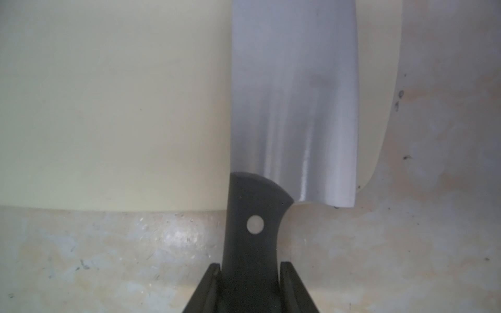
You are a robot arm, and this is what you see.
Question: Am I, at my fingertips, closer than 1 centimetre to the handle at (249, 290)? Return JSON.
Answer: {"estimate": false}

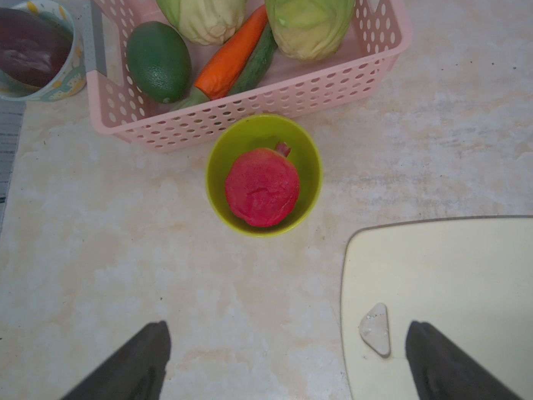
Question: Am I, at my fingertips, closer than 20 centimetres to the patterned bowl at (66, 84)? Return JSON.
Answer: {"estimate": false}

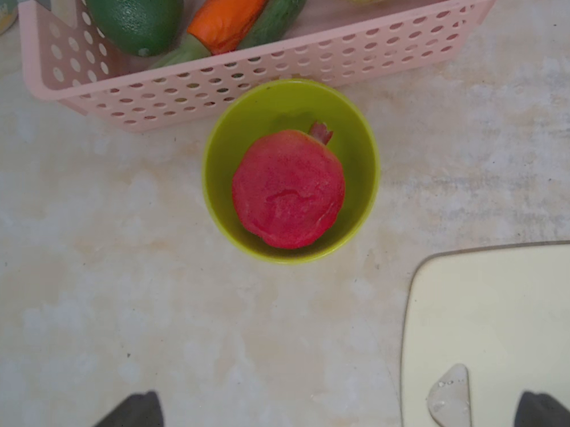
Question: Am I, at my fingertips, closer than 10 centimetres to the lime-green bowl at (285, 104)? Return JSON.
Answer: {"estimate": false}

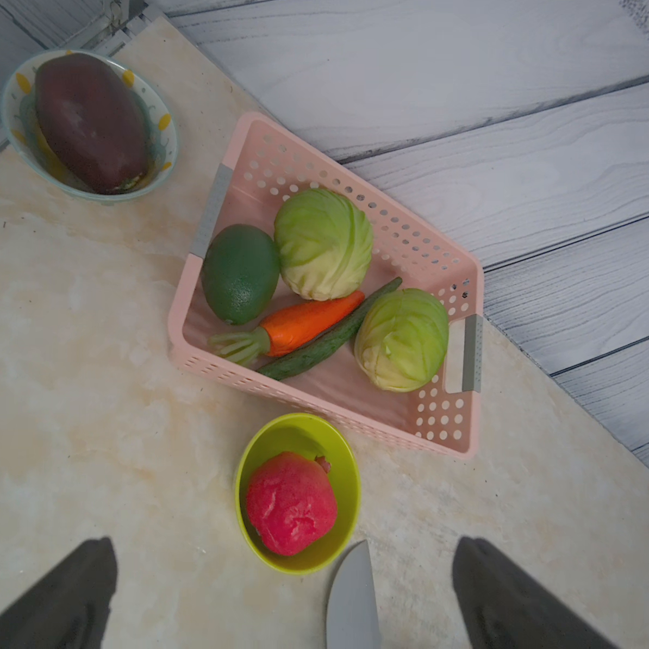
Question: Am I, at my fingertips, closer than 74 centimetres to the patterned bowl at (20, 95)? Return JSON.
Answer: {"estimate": true}

